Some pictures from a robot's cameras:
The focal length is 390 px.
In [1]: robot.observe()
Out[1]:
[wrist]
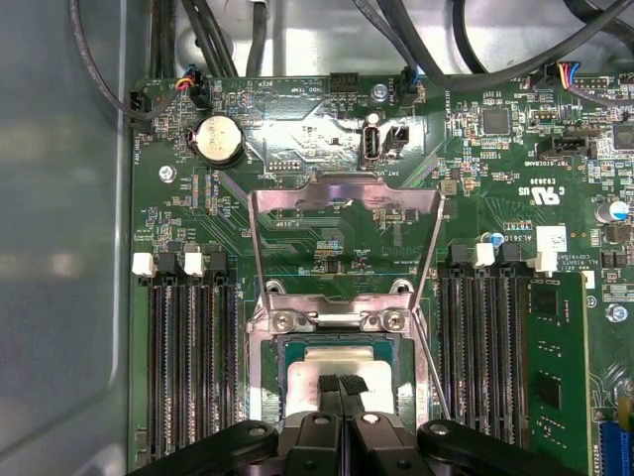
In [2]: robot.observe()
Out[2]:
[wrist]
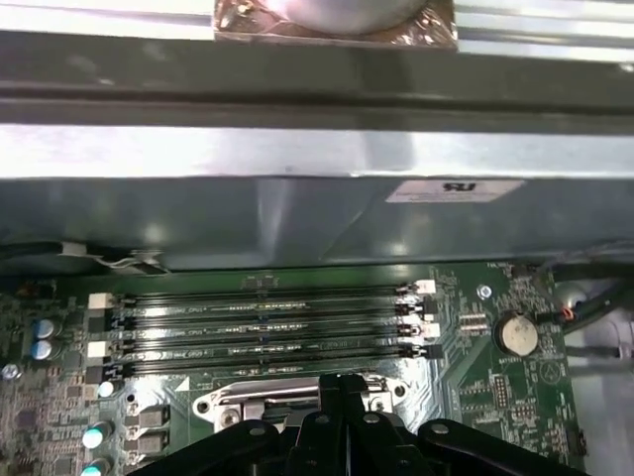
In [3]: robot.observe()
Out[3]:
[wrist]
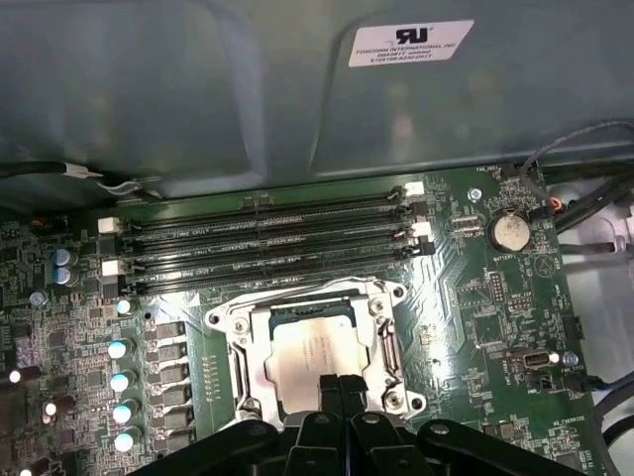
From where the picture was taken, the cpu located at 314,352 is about 7.4in away.
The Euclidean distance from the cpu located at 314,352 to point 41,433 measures 5.2in.
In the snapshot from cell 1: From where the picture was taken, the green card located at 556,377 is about 5.7in away.
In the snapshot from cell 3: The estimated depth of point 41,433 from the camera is 7.1in.
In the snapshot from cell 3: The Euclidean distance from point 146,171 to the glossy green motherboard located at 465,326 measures 6.8in.
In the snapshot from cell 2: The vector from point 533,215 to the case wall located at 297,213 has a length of 3.0in.
